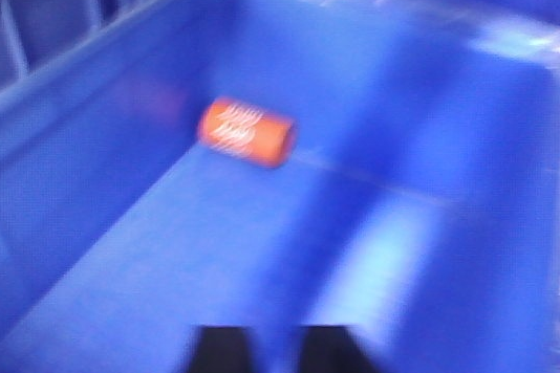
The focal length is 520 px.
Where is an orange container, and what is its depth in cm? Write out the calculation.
Location: (236, 128)
Endpoints: (203, 117), (291, 146)
Apparent span = sqrt((291 - 203)**2 + (146 - 117)**2) = 93 px
Actual span ~ 9.0 cm
Depth = focal length * actual span / apparent span = 520 * 9.0 / 93 = 50.3 cm
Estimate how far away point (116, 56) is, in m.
0.347
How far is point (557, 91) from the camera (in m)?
0.374
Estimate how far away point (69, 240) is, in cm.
36.7
